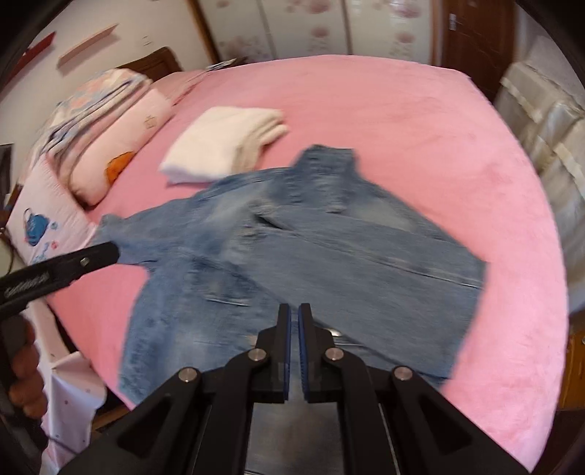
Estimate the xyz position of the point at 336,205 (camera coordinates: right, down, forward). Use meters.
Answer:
(0.076, -0.082, 0.390)

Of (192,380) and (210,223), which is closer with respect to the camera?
(192,380)

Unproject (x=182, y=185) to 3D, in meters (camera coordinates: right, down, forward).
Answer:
(-0.295, -0.180, 0.533)

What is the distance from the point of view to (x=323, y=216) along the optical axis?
1.266 feet

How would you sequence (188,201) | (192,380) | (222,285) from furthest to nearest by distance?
(188,201), (222,285), (192,380)

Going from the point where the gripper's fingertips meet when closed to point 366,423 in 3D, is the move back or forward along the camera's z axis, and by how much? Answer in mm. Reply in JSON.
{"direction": "back", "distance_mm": 83}

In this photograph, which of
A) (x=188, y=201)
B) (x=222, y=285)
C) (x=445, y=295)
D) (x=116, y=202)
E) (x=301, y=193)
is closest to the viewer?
(x=445, y=295)

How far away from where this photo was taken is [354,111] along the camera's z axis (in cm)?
54.4

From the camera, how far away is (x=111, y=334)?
359mm

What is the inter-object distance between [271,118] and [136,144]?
67.8 cm

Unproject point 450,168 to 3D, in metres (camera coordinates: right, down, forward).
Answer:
(0.349, -0.185, 0.385)

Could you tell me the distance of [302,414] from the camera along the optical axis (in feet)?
0.799

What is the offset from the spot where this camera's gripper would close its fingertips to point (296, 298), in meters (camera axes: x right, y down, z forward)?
(0.004, 0.032, 0.200)

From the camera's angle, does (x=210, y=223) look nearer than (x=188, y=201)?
Yes

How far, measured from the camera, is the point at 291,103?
24.89 inches

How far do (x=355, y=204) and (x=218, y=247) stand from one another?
25.9cm

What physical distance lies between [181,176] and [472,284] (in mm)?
658

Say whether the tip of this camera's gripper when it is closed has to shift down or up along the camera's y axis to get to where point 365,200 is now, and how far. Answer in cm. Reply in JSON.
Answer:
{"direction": "up", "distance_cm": 12.9}

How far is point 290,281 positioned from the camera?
345 millimetres

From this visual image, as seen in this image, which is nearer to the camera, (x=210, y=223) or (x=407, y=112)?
(x=210, y=223)

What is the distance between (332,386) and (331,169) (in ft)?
1.354

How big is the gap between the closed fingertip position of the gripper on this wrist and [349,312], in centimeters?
19.7

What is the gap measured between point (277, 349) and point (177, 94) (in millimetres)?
1514

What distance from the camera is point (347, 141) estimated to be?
478 mm

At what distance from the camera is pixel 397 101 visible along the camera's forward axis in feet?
1.808

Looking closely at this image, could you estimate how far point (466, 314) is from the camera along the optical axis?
24.2 centimetres

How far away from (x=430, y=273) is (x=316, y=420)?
0.272 metres
